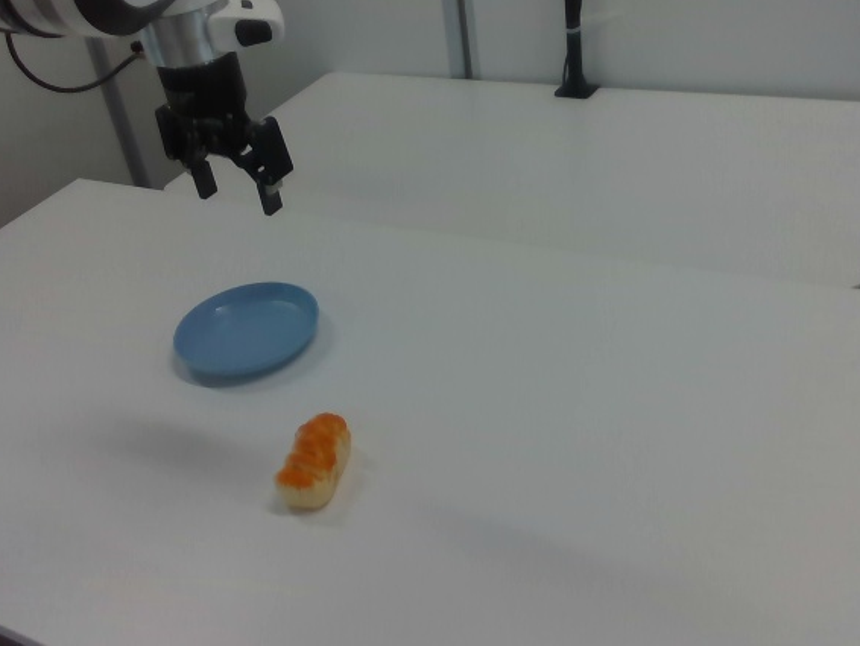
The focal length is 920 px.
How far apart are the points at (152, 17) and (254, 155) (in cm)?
18.5
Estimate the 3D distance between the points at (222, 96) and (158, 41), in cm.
7.6
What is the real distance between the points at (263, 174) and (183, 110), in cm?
9.7
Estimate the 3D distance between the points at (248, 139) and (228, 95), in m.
0.05
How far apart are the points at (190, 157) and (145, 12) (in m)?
0.22
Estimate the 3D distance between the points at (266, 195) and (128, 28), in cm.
23.2
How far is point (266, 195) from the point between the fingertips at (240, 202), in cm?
5.5
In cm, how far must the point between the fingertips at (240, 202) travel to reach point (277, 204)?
5.7
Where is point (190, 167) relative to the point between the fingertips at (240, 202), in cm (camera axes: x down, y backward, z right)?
-3.6, 0.8, -5.1
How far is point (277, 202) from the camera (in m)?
0.94
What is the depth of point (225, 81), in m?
0.87
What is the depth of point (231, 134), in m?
0.90
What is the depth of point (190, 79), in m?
0.85
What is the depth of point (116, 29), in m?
0.74
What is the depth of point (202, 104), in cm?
86.6
